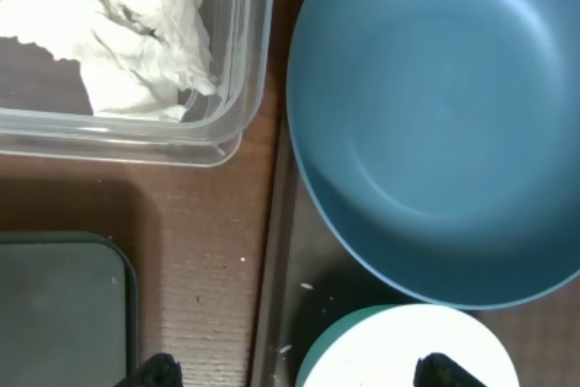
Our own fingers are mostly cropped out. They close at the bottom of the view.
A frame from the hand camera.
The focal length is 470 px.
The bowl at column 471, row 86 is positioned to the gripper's right.
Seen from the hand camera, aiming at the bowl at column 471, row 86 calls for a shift up.
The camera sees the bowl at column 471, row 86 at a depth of 0.277 metres.
